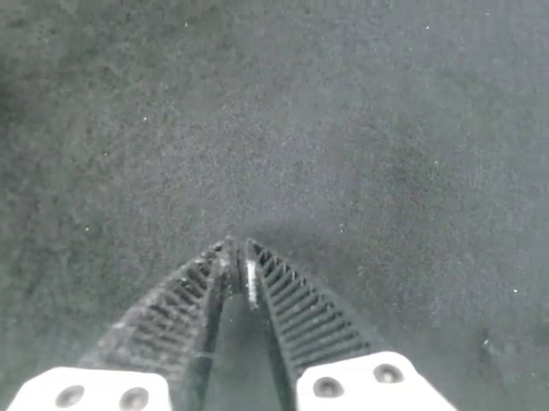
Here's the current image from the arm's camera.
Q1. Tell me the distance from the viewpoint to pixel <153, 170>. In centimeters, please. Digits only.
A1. 14.8

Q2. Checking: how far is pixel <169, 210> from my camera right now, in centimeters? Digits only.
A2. 14.8

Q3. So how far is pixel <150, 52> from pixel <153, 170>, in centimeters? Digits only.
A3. 4.7

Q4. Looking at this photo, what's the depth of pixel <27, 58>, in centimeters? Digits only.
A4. 13.8

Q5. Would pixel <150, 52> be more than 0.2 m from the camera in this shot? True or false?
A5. False

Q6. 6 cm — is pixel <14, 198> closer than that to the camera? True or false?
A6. False

